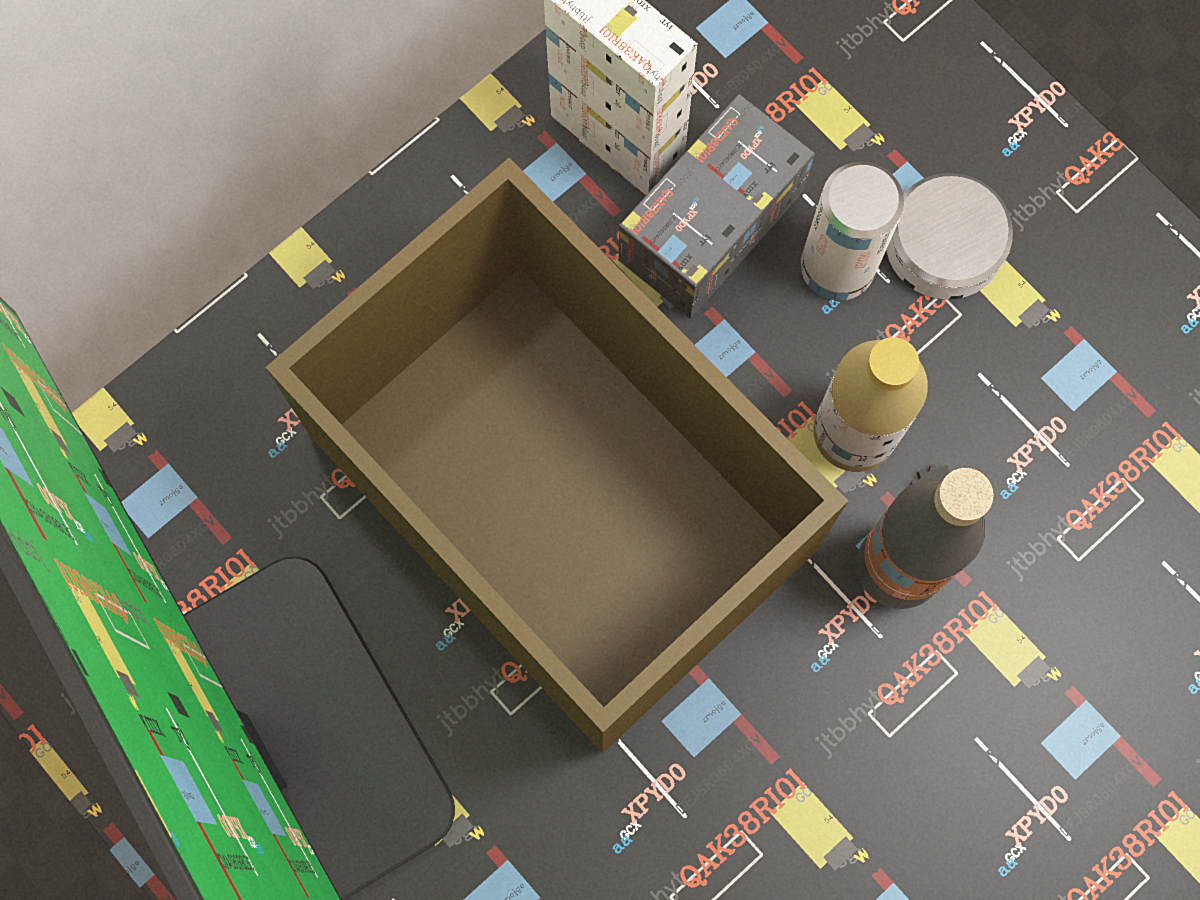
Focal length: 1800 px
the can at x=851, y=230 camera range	114.9 cm
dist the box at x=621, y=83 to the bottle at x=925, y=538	35.0 cm
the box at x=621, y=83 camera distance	115.3 cm
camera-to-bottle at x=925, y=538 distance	106.5 cm
